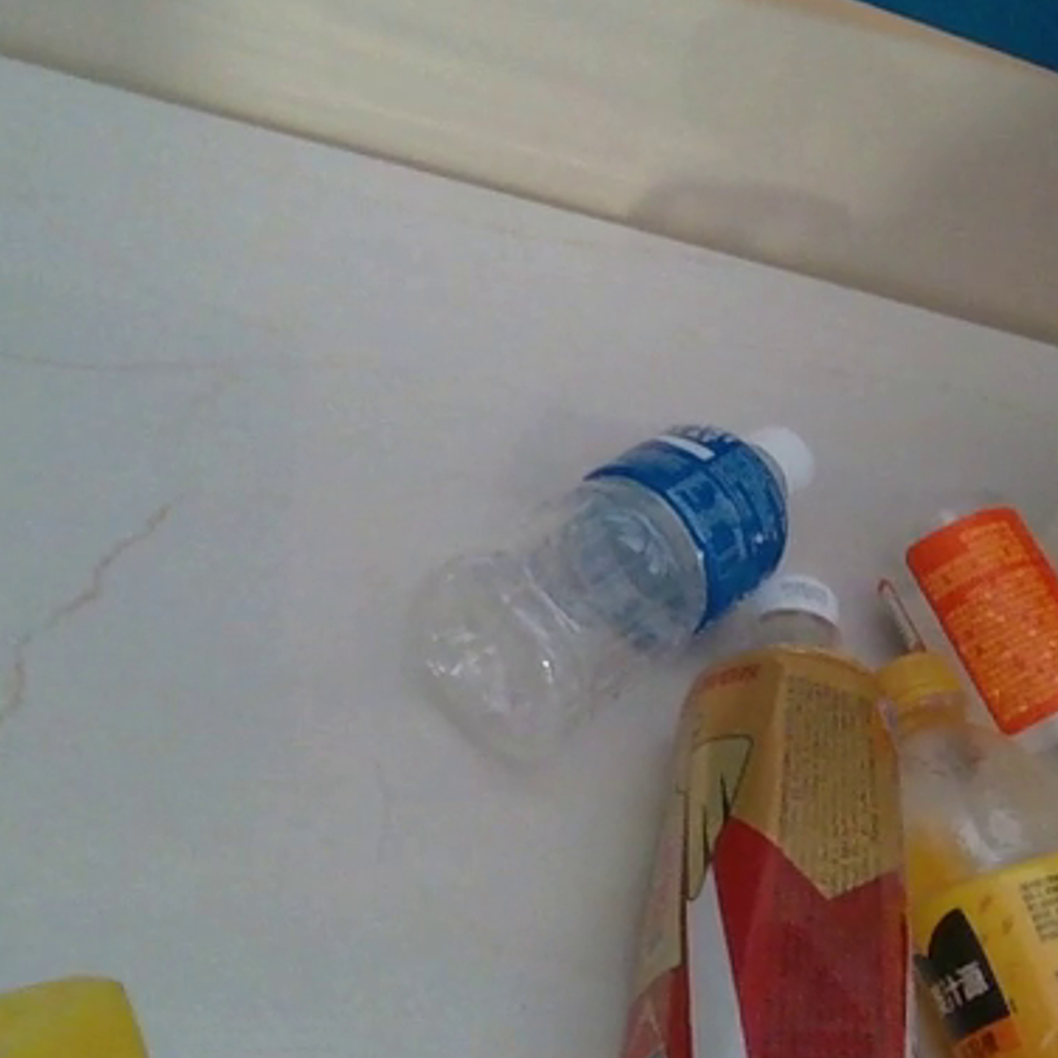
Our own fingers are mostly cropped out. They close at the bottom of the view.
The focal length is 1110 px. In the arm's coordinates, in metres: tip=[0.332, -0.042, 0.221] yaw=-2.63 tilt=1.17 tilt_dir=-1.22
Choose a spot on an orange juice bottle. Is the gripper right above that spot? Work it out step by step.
Orange juice bottle: at (1053, 1045)
Where the gripper would land: below the image
Offset right in the image ~ 0.156 m
Offset up in the image ~ 0.065 m
Image right, in the arm's axes = (cos(yaw), sin(yaw)) = (cos(-2.63), sin(-2.63)) = (-0.872, -0.490)
Image up, in the arm's axes = (-sin(yaw), cos(yaw)) = (0.490, -0.872)
Move = offset right * image right + offset up * image up = 0.156 * (-0.872, -0.490) + 0.065 * (0.490, -0.872) = (-0.104, -0.133) m
New position = tip + move = (0.332, -0.042) + (-0.104, -0.133) = (0.228, -0.175) m
Distance to move = sqrt((-0.104)**2 + (-0.133)**2) = 0.169 m
Lined up (within 0.02 m)? 0.169 >= 0.02, so no
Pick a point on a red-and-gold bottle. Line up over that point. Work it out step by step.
Red-and-gold bottle: at (778, 915)
Where the gripper would land: below the image
Offset right in the image ~ 0.074 m
Offset up in the image ~ 0.083 m
Image right, in the arm's axes = (cos(yaw), sin(yaw)) = (cos(-2.63), sin(-2.63)) = (-0.872, -0.490)
Image up, in the arm's axes = (-sin(yaw), cos(yaw)) = (0.490, -0.872)
Move = offset right * image right + offset up * image up = 0.074 * (-0.872, -0.490) + 0.083 * (0.490, -0.872) = (-0.024, -0.109) m
New position = tip + move = (0.332, -0.042) + (-0.024, -0.109) = (0.308, -0.151) m
Distance to move = sqrt((-0.024)**2 + (-0.109)**2) = 0.112 m
Lined up to begin with (within 0.02 m)? 0.112 >= 0.02, so no
